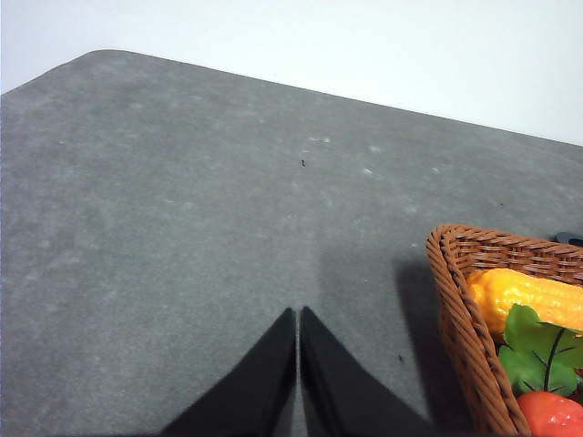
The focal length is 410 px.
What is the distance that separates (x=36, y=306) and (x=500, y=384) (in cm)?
25.9

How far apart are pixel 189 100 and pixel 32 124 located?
0.199 meters

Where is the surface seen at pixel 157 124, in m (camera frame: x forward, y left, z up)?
(0.489, 0.172, 0.111)

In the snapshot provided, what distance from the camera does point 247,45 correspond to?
695mm

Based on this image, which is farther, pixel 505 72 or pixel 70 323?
pixel 505 72

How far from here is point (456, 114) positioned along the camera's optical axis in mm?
755

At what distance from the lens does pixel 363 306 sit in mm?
308

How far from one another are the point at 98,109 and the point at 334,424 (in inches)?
20.05

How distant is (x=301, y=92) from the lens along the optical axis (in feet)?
2.327

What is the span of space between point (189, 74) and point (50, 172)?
1.174ft

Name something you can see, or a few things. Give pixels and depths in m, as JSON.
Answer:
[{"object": "basket", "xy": [460, 309], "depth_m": 0.224}]

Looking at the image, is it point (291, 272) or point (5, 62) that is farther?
point (5, 62)

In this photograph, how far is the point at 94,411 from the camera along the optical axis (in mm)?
208

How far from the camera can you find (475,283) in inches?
10.56

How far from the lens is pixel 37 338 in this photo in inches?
9.22

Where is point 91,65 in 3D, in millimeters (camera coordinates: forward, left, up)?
(610, 310, 225)

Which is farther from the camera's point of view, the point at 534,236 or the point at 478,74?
the point at 478,74

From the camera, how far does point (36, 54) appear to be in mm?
709
